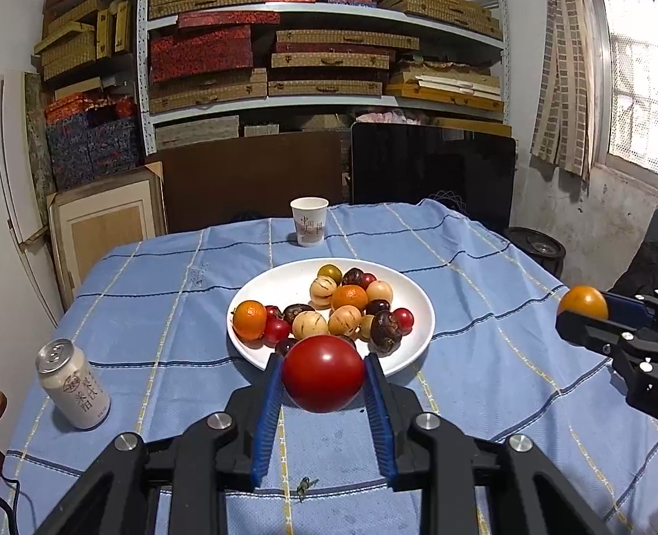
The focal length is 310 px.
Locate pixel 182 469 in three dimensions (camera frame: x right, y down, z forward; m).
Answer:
(-0.034, 0.046, 0.055)

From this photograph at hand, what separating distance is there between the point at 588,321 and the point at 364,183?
1.329 metres

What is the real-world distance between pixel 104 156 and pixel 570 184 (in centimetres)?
234.4

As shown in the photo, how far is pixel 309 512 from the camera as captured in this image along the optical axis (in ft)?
0.634

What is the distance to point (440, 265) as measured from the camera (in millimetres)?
545

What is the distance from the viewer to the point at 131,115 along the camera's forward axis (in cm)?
114.7

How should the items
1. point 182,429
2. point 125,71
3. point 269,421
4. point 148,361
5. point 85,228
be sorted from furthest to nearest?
1. point 125,71
2. point 85,228
3. point 148,361
4. point 182,429
5. point 269,421

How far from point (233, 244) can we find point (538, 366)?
1.907 ft

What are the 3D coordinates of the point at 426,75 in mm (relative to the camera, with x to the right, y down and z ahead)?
(478, -948, 1275)

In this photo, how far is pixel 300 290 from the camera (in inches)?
18.06

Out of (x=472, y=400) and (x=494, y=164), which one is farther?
(x=494, y=164)

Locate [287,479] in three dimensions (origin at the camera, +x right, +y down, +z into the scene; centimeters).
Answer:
(-3.5, 18.1, 22.1)

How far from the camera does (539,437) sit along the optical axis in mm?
232

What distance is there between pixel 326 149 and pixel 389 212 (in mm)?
734

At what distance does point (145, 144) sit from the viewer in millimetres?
1165

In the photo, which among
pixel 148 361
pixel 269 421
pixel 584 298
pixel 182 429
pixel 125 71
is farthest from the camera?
pixel 125 71

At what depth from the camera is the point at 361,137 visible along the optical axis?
129.5cm

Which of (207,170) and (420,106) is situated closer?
(207,170)

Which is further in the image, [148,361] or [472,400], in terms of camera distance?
[148,361]

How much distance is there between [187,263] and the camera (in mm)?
560

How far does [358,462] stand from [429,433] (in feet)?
0.692

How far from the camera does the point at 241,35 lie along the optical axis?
3.179 feet

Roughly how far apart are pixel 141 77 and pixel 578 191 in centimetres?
214.8
